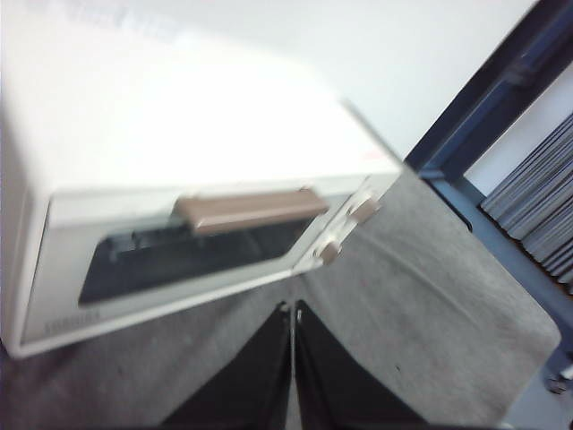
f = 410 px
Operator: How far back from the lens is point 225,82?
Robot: 38.7 cm.
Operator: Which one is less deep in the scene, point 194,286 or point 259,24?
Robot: Point 194,286.
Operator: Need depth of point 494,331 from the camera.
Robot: 71.7 cm.
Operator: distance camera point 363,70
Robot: 105.2 cm.
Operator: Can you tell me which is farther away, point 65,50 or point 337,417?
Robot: Point 65,50.
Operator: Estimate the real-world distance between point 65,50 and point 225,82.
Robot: 13.6 cm.
